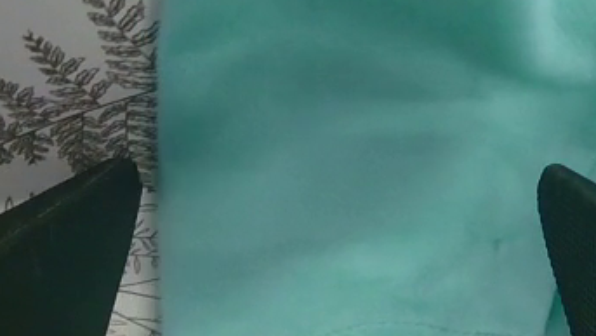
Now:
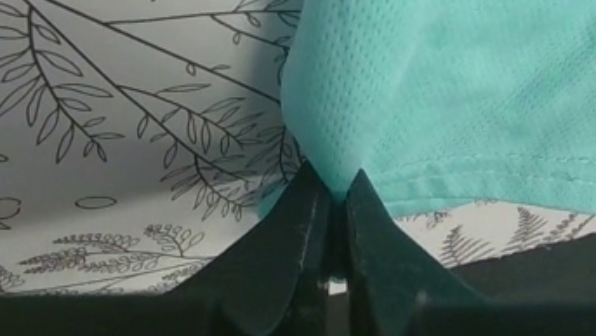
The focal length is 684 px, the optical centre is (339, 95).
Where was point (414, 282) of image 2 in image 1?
on the gripper
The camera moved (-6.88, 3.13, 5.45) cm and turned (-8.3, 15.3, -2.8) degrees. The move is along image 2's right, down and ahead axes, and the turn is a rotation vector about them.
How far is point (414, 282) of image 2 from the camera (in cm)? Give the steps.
Same point in image 1: it moves with the camera, so can't triangulate
Estimated depth ≈ 8.2 cm
